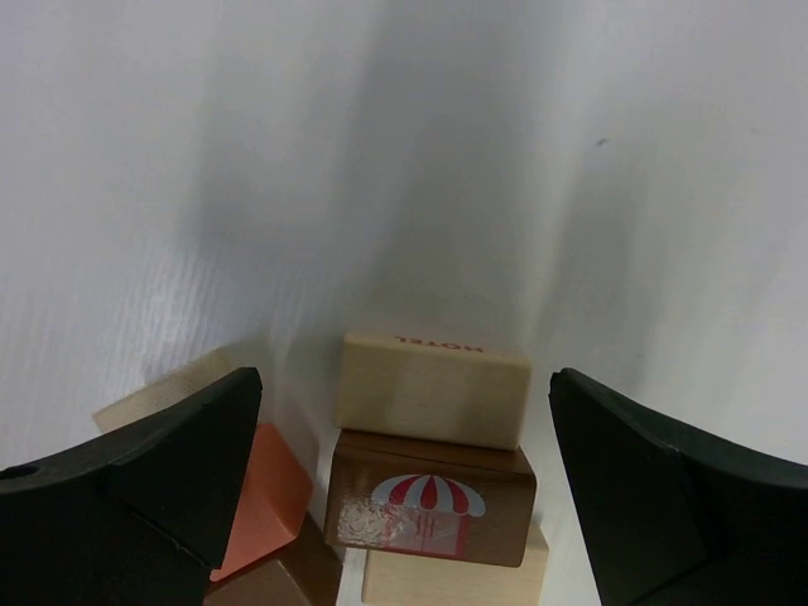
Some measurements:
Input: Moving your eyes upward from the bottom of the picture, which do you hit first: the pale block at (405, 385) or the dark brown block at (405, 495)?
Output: The dark brown block.
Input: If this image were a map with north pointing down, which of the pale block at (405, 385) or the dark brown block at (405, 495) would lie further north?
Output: The dark brown block.
